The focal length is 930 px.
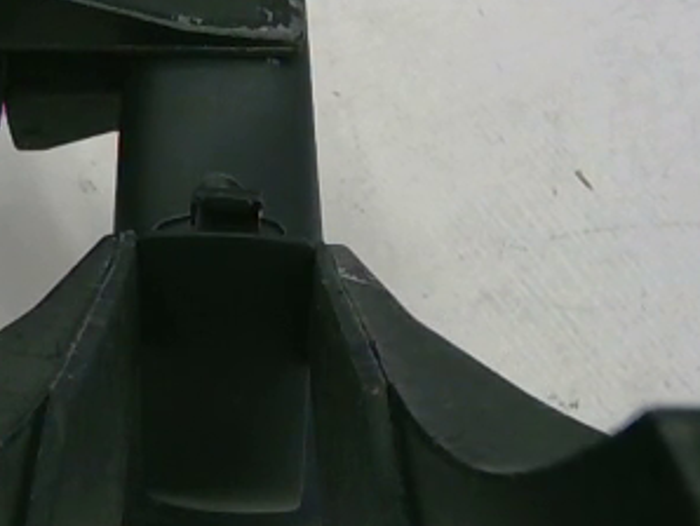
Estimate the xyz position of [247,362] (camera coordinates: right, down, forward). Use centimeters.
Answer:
(-1.6, 1.5, 14.5)

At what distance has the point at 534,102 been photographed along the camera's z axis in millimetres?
471

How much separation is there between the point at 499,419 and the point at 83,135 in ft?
0.614

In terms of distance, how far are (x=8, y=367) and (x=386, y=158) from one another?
35.9 centimetres

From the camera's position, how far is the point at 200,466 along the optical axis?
147 millimetres

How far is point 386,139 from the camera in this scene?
1.464 ft

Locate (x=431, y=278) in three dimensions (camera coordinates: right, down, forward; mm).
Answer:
(34, 6, 413)

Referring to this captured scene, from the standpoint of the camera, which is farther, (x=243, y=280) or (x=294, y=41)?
(x=294, y=41)

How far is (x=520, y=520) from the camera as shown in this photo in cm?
5.1

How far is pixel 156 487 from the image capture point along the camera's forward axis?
5.83 inches

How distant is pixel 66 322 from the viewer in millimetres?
105

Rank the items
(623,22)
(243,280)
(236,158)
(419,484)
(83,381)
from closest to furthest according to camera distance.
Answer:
(419,484) < (83,381) < (243,280) < (236,158) < (623,22)

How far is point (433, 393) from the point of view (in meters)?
0.089

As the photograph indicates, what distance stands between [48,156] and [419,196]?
173mm

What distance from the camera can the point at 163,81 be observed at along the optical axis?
209mm

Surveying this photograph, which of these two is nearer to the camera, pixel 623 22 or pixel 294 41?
pixel 294 41

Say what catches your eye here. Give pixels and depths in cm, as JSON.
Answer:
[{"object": "battery cover", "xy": [229, 367], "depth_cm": 14.5}]

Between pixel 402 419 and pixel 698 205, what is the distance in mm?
404
